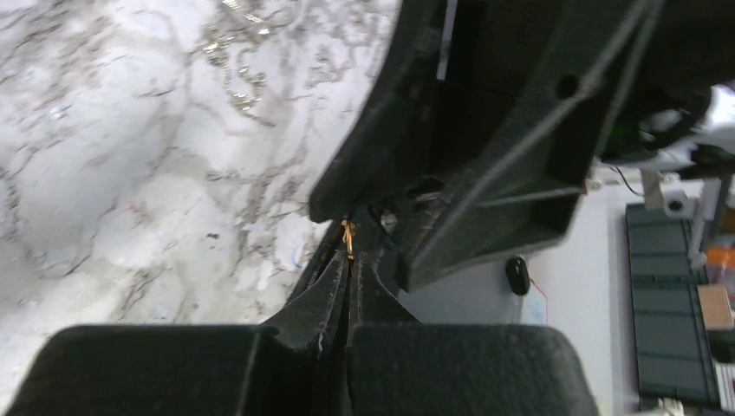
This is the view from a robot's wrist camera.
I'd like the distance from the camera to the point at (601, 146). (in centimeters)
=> 13.5 cm
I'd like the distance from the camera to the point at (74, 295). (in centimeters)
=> 21.8 cm
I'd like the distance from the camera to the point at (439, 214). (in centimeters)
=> 12.0 cm
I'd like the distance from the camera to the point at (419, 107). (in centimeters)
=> 17.0 cm
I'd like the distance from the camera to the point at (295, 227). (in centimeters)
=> 36.0 cm
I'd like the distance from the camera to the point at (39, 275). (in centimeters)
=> 20.6 cm
